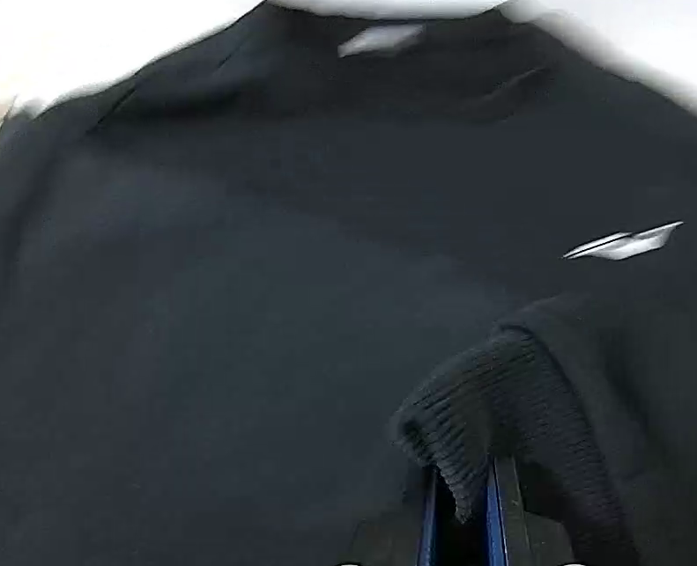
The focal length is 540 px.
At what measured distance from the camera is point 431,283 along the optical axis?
0.693ft

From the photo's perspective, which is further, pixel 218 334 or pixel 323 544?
pixel 218 334

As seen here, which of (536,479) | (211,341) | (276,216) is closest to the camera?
(536,479)

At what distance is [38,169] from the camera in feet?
0.96

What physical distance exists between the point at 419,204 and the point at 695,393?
0.15m

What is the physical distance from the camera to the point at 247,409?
17.8cm

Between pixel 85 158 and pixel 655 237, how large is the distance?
31.5 centimetres

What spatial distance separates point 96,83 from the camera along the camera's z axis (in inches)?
15.71

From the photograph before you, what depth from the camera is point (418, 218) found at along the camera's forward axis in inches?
9.58

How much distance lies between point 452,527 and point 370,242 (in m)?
0.15

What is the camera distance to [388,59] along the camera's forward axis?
0.33 metres

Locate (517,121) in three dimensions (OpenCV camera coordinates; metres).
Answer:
(0.094, -0.096, 0.296)

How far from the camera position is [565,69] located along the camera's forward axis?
0.30 metres

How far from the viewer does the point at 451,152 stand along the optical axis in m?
0.28

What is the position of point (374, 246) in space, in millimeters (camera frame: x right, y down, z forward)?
(11, -15, 231)

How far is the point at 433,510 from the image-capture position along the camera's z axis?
0.09 m

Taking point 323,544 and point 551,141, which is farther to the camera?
point 551,141

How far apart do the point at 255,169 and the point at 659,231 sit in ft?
0.67

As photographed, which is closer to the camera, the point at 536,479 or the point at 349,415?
the point at 536,479

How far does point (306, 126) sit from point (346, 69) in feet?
0.17

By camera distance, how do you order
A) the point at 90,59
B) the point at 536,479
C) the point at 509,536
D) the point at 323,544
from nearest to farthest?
the point at 509,536 → the point at 536,479 → the point at 323,544 → the point at 90,59

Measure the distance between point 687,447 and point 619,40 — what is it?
29.9cm

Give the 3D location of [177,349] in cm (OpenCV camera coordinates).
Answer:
(-6.5, 2.4, 19.8)
